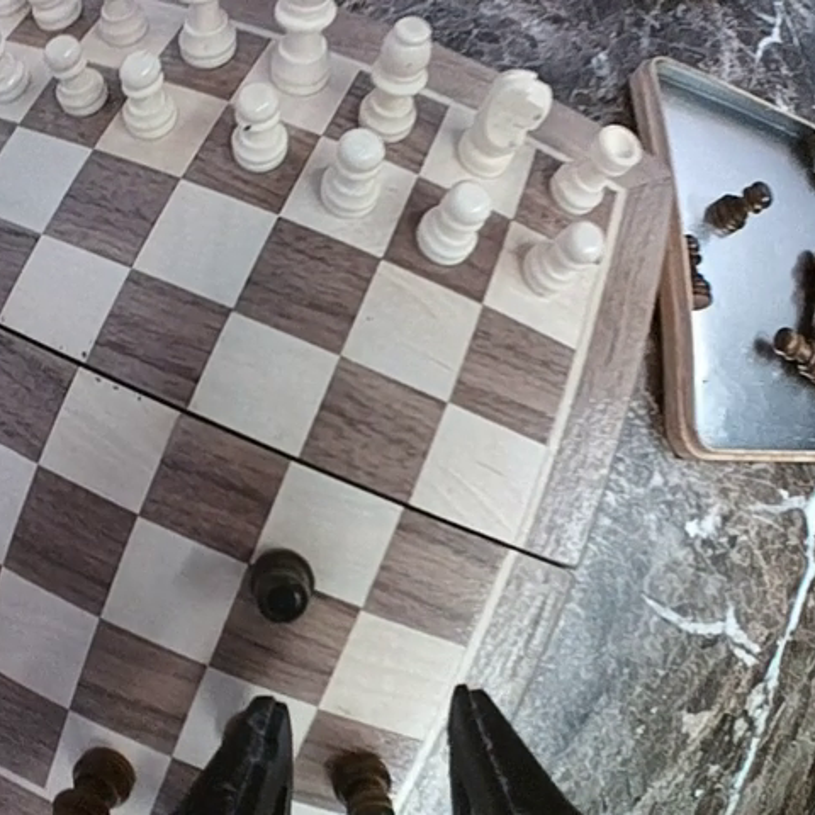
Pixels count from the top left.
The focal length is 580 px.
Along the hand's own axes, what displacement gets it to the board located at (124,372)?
Head 2.5 inches to the left, 1.5 inches up and 2.8 inches forward.
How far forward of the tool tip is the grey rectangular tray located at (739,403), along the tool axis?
4.6 inches or so.
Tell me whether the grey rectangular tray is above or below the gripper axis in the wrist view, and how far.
Should be 0.4 inches up.
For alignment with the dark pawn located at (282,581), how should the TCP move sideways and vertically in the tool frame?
0.7 inches to the left and 0.3 inches up.
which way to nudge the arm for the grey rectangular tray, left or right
I'd say right.
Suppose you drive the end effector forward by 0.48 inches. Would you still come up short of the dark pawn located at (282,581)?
Yes.
